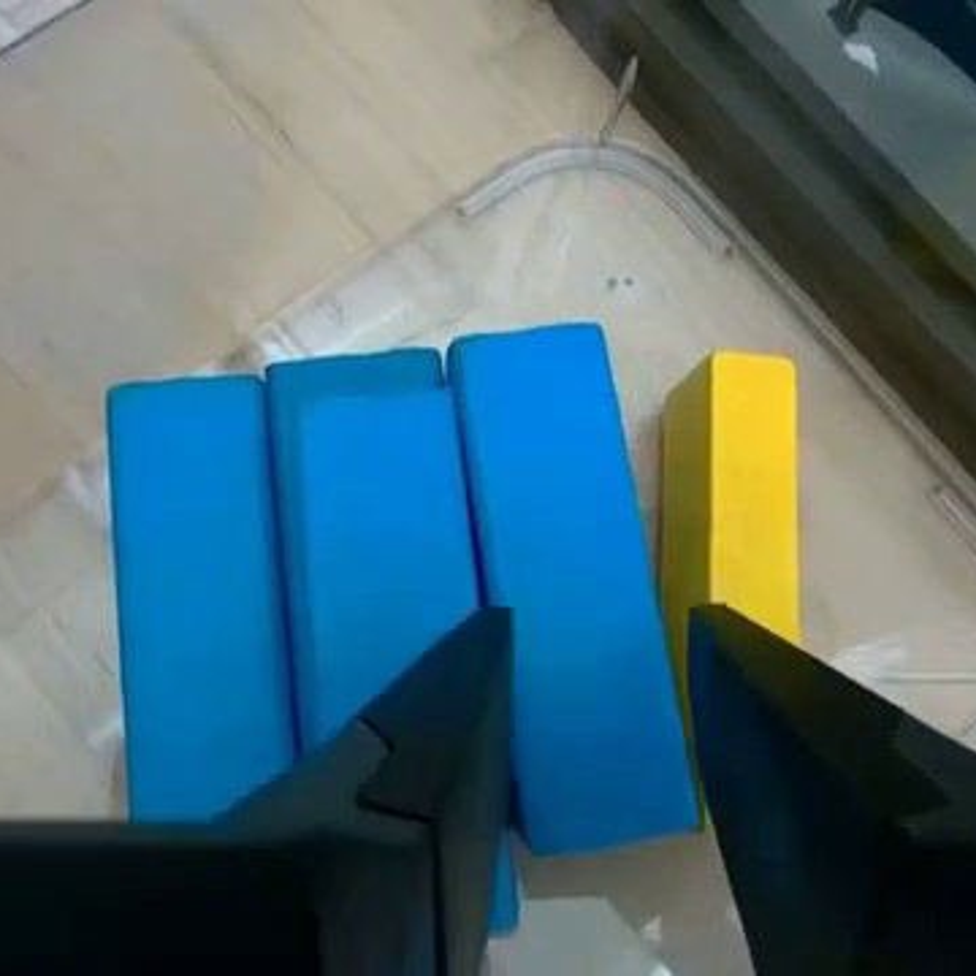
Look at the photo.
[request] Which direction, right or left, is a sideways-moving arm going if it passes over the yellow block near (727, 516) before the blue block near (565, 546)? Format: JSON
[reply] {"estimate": "left"}
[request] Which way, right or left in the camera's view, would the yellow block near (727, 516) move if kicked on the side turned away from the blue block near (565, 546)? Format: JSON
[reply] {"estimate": "left"}
